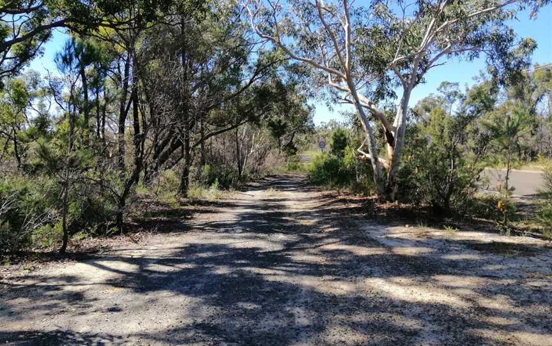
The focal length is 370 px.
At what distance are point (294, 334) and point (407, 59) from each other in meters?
12.3

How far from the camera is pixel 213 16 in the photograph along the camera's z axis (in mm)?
12703

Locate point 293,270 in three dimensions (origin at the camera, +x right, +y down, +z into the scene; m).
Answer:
(0.28, 1.57, 5.98)

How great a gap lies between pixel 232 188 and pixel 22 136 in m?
11.6

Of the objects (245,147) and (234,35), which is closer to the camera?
(234,35)

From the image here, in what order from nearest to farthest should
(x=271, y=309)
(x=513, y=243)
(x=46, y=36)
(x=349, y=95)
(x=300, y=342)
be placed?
(x=300, y=342), (x=271, y=309), (x=513, y=243), (x=46, y=36), (x=349, y=95)

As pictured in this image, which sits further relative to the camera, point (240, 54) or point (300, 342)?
point (240, 54)

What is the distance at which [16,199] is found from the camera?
695 cm

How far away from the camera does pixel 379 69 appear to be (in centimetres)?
1315

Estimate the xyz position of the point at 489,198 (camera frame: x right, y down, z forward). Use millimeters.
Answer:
(5421, 642, 9438)

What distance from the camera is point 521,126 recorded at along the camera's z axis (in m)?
11.1

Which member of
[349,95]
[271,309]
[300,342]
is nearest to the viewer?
[300,342]

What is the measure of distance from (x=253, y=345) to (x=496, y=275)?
12.5 feet

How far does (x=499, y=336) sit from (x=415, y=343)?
84cm

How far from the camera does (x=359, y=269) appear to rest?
5.97 m

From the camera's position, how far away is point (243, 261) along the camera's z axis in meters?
6.51

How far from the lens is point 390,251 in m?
7.02

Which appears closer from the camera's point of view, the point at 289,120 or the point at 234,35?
the point at 234,35

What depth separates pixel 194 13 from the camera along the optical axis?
11156 mm

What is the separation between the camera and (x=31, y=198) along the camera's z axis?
7.17 metres

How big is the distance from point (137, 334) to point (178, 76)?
29.8ft

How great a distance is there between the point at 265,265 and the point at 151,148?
523cm

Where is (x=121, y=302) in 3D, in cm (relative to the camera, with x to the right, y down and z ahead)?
(-192, 160, 460)
